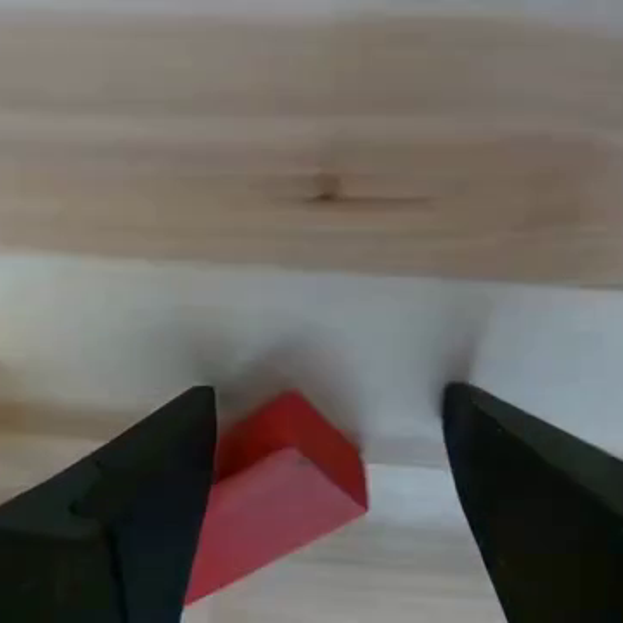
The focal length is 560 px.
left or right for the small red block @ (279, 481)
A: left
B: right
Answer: A: left
